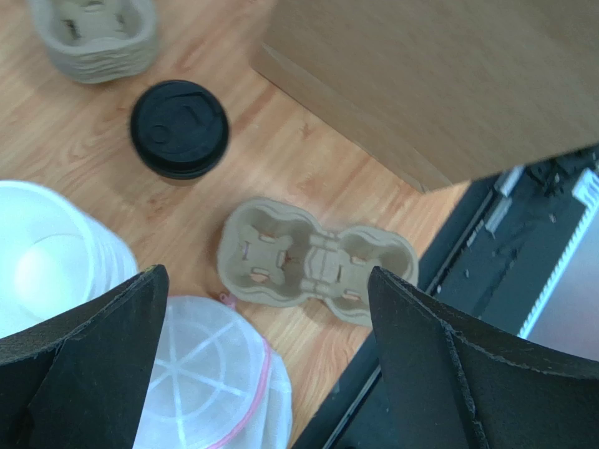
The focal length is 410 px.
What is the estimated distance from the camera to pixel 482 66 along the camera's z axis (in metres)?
0.30

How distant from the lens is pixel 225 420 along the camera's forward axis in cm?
35.5

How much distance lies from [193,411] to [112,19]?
1.270 feet

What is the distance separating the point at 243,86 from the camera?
47.5 centimetres

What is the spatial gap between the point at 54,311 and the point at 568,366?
0.952 ft

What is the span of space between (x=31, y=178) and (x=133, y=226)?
0.11m

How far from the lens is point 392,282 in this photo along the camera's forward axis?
0.13m

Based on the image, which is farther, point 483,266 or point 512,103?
point 483,266

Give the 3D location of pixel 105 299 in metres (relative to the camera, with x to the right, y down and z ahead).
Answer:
(-0.052, 0.020, 0.104)

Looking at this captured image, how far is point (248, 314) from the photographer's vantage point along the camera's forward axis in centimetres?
43.4

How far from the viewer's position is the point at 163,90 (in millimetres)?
341

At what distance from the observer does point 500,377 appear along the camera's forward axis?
6.7 centimetres

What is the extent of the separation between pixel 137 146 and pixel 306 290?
213mm

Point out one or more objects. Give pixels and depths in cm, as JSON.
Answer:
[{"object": "coffee", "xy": [179, 128], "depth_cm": 34.0}]

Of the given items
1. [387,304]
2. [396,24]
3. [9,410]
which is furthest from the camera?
[396,24]

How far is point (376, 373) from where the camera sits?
0.47 m

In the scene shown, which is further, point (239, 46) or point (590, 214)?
point (590, 214)

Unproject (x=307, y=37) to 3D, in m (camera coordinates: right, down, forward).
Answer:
(0.007, -0.172, 0.375)
